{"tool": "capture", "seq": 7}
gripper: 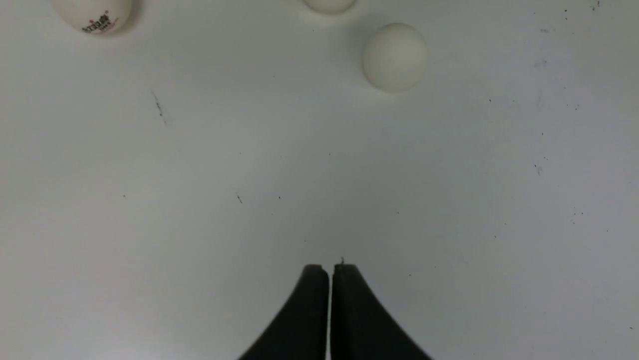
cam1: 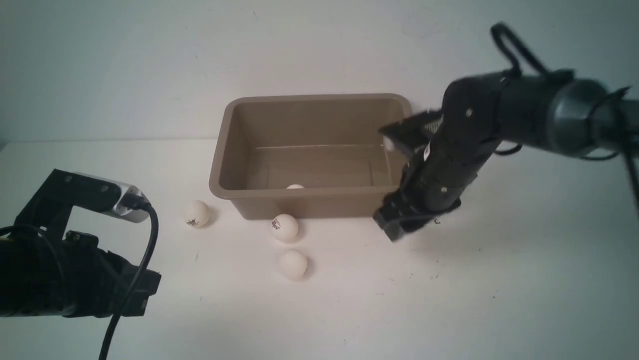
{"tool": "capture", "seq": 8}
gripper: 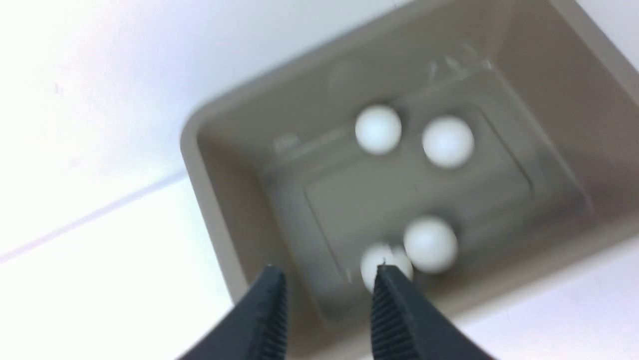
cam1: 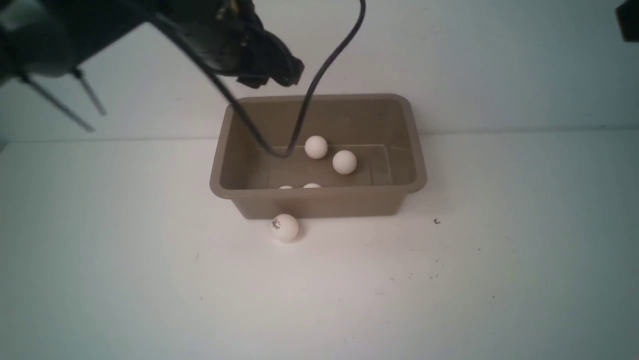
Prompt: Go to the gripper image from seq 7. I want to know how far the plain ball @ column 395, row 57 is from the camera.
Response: 267 millimeters

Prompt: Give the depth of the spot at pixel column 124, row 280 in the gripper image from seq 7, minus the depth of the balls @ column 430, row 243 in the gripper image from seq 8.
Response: -114 millimeters

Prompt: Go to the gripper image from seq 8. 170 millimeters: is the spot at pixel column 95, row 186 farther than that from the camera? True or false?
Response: true

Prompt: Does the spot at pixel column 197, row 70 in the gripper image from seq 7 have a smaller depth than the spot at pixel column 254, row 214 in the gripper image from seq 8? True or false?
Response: true

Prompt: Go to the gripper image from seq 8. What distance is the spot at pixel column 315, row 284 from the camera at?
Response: 389 millimeters

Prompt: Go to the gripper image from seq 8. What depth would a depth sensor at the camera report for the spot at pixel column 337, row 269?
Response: 390 millimeters

